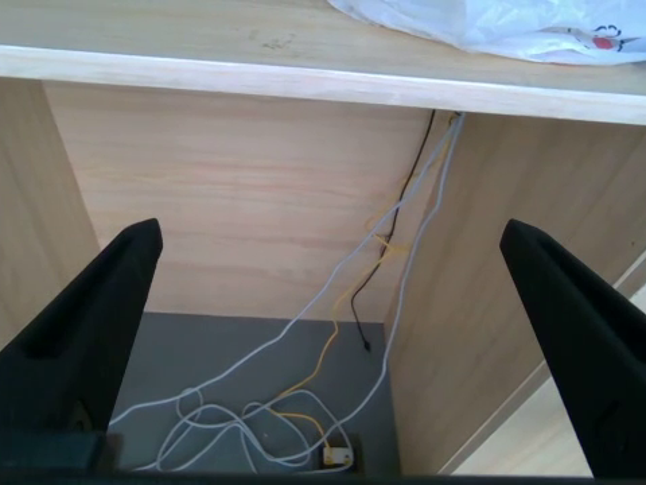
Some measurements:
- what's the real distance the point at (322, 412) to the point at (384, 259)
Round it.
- 40 cm
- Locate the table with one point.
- (141, 61)
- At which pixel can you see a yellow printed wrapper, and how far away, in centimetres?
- No yellow printed wrapper visible
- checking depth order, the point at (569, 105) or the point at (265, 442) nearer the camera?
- The point at (569, 105)
